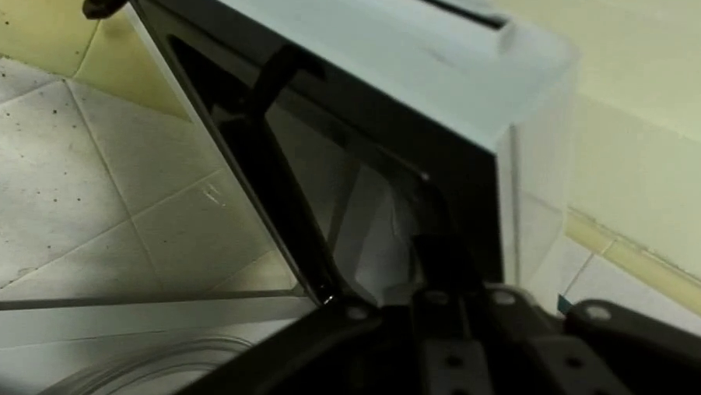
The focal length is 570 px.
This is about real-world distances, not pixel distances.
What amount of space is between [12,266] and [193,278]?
0.138m

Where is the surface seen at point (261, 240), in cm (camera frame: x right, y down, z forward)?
(-7.6, 3.7, 48.3)

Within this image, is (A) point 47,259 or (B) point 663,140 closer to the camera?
(A) point 47,259

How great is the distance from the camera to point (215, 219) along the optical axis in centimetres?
43.5

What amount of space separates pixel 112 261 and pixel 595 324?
0.347m

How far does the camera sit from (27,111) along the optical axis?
303 millimetres

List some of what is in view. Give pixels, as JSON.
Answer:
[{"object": "microwave door", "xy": [372, 35]}, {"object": "latch hook", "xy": [277, 77]}]

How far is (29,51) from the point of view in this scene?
0.944 ft

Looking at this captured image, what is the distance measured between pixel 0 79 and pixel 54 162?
0.186 ft

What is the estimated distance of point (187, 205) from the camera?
40.9cm

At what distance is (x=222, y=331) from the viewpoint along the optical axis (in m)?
0.418

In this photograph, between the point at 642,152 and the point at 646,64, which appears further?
the point at 646,64

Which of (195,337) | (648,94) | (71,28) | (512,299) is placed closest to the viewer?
(512,299)

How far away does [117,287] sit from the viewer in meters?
0.403

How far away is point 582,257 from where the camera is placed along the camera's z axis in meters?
0.449

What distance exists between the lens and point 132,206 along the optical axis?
1.242 ft

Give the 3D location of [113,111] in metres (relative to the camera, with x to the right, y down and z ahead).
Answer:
(-0.141, -0.051, 0.336)

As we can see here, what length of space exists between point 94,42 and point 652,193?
0.402m
